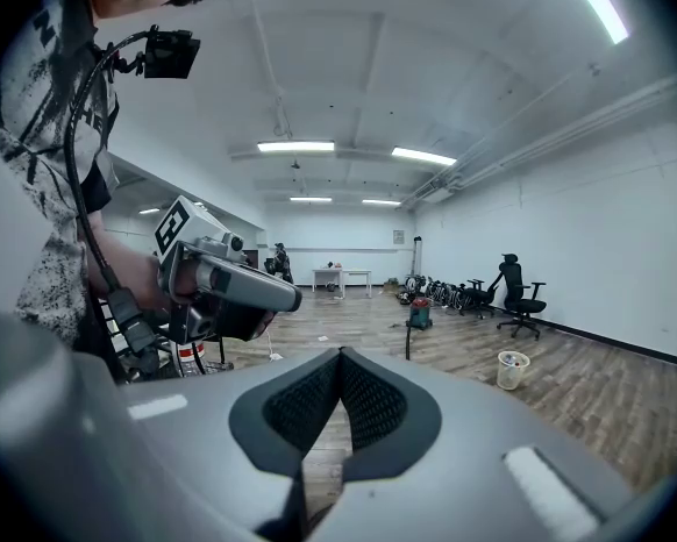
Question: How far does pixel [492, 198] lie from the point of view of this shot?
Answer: ~9.3 ft

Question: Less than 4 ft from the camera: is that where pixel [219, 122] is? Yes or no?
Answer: no

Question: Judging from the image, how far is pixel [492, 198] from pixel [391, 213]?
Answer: ~12.2 ft

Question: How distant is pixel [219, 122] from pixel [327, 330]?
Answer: ~13.7 ft

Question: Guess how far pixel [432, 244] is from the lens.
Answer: ~17.3 ft

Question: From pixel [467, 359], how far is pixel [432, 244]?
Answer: ~14.8 ft

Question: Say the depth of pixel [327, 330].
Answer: ~8.4 ft

